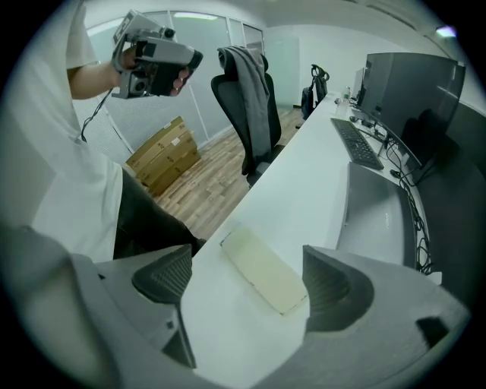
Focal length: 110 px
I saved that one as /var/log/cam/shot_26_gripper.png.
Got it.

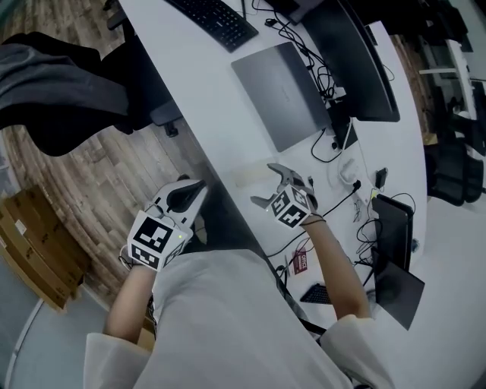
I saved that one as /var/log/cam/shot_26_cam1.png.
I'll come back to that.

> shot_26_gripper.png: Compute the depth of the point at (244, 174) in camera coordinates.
roughly 77.3 centimeters
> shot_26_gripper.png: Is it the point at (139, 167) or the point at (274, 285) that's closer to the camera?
the point at (274, 285)
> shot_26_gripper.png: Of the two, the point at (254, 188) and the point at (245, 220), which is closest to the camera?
the point at (245, 220)
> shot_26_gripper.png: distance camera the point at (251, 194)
roughly 28.4 centimeters
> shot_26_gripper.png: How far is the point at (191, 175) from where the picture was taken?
roughly 152.9 centimeters
